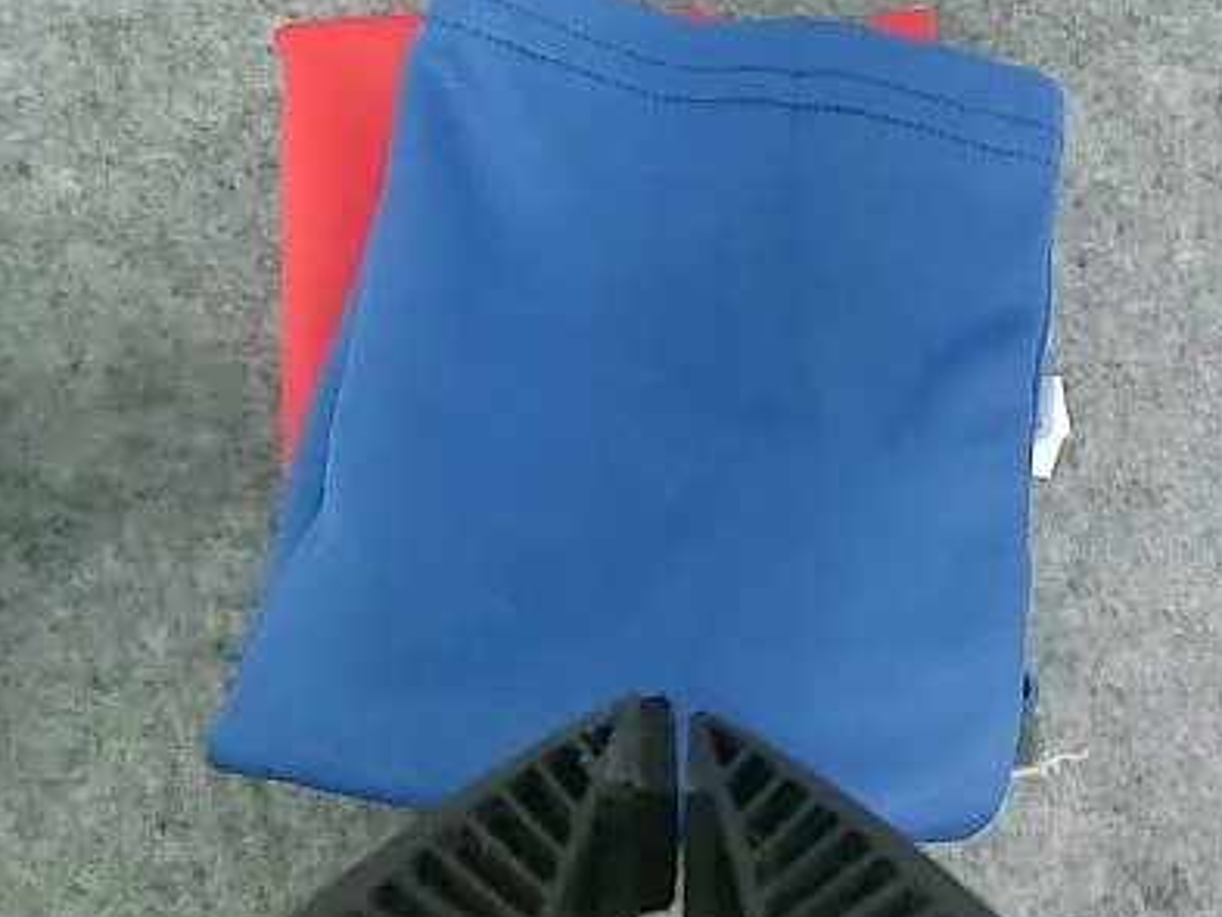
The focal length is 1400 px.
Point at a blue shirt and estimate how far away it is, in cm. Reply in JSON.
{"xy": [679, 362], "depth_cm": 27.3}
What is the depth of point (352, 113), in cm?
29.8
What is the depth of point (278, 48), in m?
0.300
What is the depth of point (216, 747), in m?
0.258
